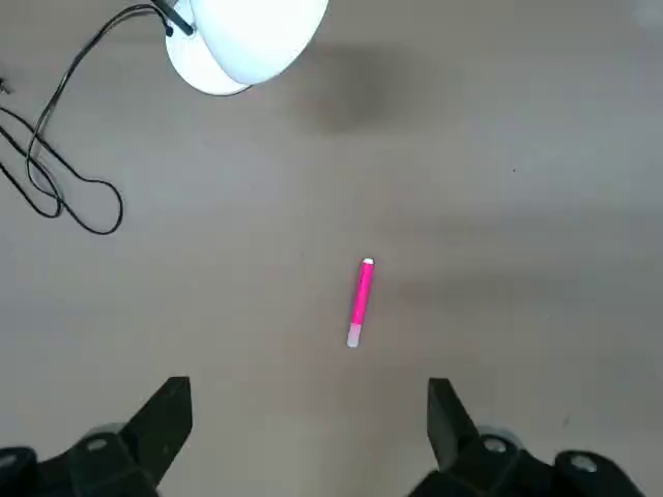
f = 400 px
Q: whether the surface at <38, 333> is farther from the viewer than the white desk lamp near <250, 40>
A: yes
Q: How much distance separates the camera from the surface at <415, 111>?
A: 21.9 in
Q: The surface at <644, 473> and the surface at <431, 17>: which one is nearer to the camera?
A: the surface at <431, 17>
Q: Find the depth of the pink marker near <359, 303>.
A: 22.8 in
Q: Give me the range from the camera to the surface at <313, 368>.
A: 23.8 in
Q: How far from the camera would you say the surface at <432, 51> is?
A: 21.4 in
Q: Measure the pink marker near <359, 303> to the white desk lamp near <250, 40>, straight line.
A: 15.2 in
